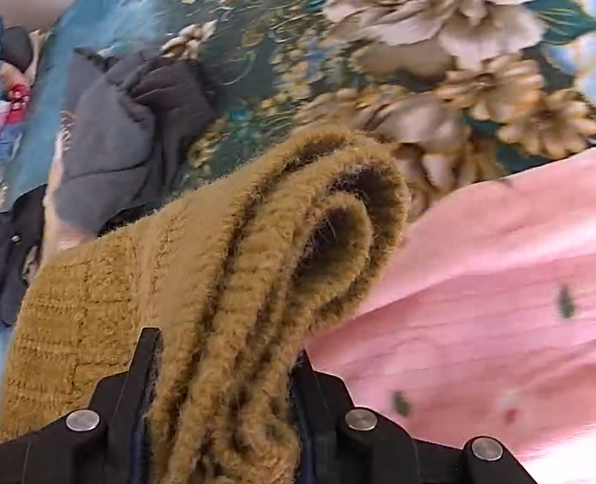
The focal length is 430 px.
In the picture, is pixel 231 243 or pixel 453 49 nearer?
pixel 231 243

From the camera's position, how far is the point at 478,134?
33.5 cm

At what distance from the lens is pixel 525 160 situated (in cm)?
30.7

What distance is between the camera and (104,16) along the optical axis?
0.978 meters

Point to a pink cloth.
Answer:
[531,309]

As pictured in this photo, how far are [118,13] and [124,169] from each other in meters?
0.697

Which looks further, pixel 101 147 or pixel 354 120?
pixel 101 147

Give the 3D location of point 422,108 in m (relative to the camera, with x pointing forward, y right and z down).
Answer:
(0.369, 0.118, -0.120)

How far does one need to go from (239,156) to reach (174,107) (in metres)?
0.116

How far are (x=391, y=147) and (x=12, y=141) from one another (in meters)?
1.205

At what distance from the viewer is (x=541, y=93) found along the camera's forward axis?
309mm

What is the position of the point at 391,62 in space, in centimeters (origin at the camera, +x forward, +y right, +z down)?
(40.4, 10.1, -18.0)

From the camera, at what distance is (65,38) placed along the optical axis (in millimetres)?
1132

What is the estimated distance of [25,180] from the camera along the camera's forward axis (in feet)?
2.958

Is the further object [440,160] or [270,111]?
[270,111]

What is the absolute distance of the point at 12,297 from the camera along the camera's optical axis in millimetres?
625

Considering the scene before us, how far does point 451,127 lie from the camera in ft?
1.146

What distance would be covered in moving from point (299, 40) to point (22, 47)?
122.4cm
